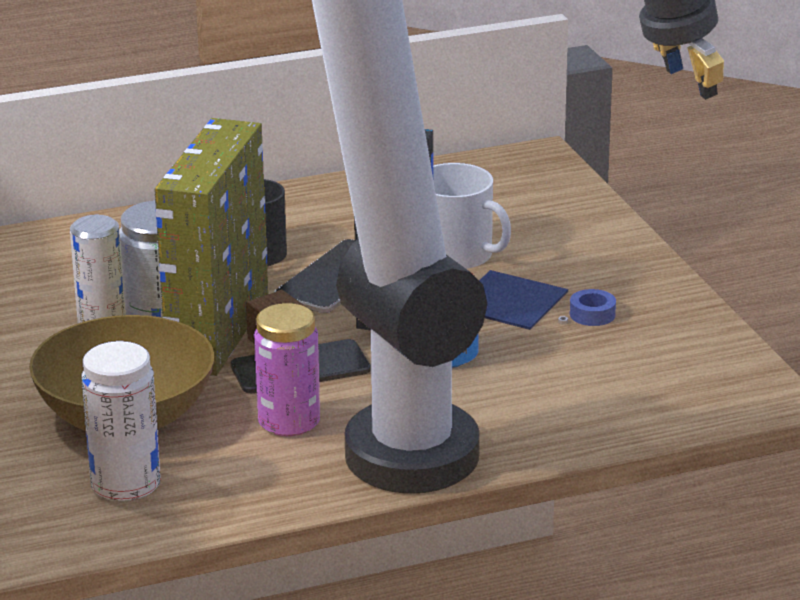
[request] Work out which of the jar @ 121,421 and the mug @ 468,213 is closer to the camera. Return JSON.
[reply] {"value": "jar"}
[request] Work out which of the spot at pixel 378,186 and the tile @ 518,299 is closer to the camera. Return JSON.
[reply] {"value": "spot at pixel 378,186"}
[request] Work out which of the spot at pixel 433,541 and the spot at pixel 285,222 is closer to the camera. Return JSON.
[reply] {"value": "spot at pixel 285,222"}
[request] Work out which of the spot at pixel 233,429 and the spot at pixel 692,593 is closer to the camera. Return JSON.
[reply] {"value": "spot at pixel 233,429"}
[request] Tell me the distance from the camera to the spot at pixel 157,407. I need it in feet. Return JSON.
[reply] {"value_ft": 7.8}
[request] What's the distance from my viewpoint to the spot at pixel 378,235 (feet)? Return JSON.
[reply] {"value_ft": 7.3}
